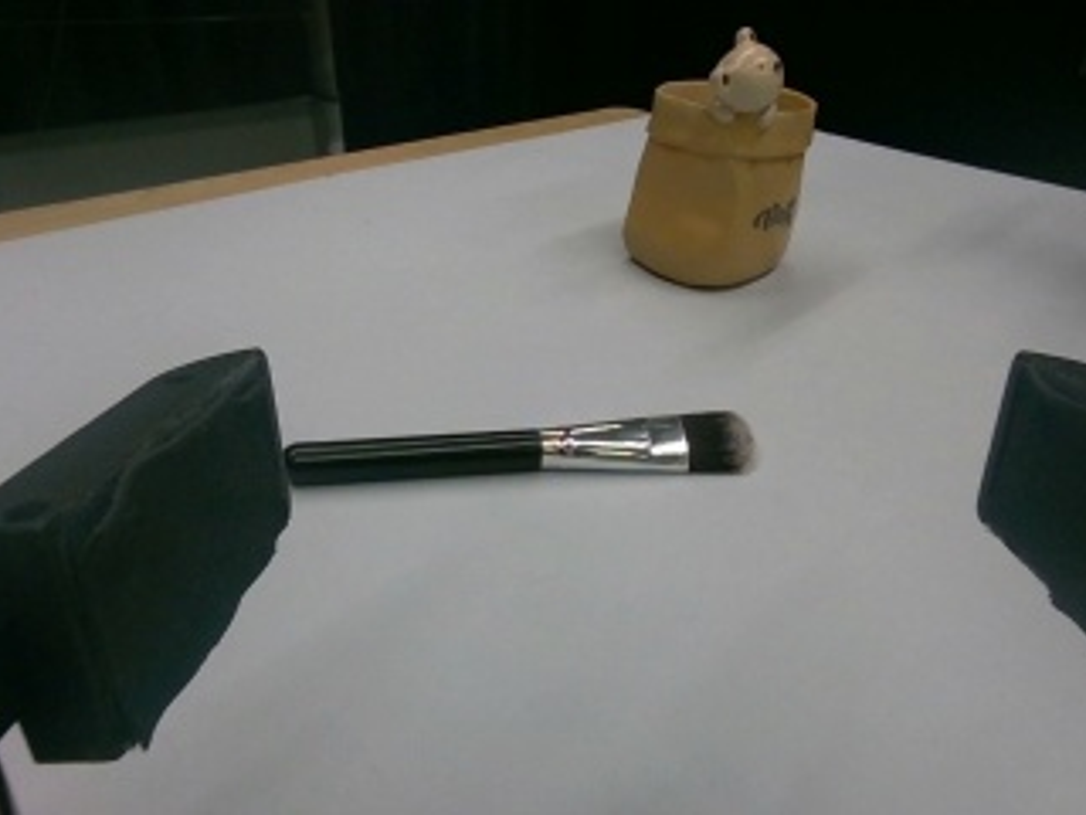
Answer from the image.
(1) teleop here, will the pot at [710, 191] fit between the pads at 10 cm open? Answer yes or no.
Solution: yes
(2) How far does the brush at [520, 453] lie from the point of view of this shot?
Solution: roughly 21.9 cm
